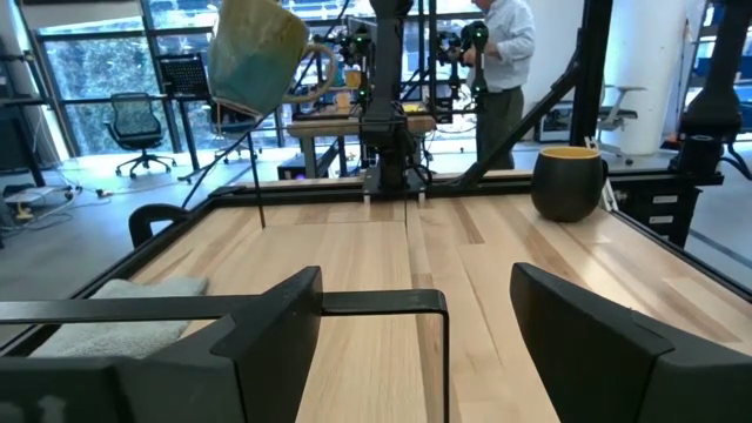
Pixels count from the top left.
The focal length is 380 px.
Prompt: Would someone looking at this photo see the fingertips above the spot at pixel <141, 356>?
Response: yes

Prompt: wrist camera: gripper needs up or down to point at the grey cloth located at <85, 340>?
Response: down

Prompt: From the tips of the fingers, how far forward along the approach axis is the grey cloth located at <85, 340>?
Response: 19.0 centimeters

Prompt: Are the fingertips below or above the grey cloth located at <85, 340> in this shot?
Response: above

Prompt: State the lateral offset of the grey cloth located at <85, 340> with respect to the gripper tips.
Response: 28.3 centimeters left

